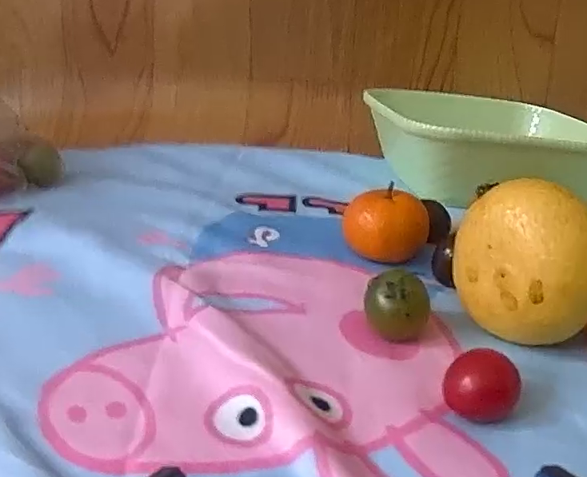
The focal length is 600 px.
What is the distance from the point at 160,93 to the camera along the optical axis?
0.518m

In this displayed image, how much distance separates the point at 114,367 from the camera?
0.210 meters

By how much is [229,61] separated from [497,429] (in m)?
0.410

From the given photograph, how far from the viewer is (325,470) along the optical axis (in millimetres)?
162

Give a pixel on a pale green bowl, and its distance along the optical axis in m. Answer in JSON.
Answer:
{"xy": [493, 156], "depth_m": 0.343}

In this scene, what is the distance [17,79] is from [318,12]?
286 millimetres

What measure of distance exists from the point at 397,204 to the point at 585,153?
15.5cm

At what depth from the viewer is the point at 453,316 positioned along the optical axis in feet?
0.800

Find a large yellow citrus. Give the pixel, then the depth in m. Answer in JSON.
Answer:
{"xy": [530, 260], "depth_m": 0.203}

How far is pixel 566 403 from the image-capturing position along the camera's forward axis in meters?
0.192

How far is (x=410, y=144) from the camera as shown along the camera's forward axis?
1.189ft

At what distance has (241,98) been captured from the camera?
1.692 ft

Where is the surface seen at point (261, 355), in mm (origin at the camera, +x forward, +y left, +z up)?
(207, 12, -41)

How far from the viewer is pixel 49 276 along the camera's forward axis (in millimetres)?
270

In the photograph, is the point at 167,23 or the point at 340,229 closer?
the point at 340,229

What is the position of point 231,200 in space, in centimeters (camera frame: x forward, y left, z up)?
(36.5, 3.8, 2.3)

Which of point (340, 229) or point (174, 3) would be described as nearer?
point (340, 229)

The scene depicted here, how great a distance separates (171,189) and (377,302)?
0.654ft

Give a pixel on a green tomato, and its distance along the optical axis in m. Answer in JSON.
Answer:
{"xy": [397, 305], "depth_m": 0.219}

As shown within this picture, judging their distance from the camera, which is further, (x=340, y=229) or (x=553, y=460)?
(x=340, y=229)
